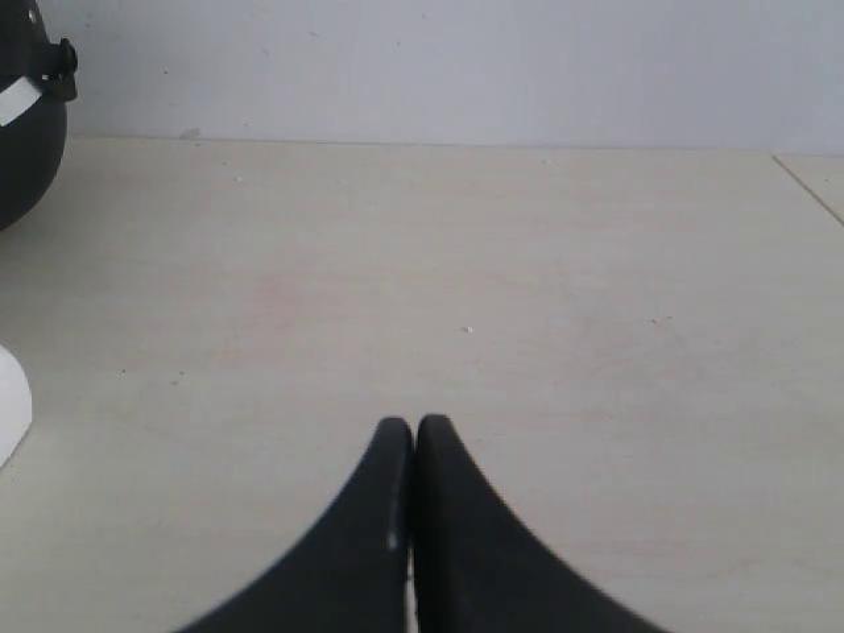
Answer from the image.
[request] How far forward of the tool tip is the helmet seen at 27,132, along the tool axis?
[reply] Roughly 12.7 in.
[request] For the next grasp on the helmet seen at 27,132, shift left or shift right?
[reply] Pretty sure it's left.
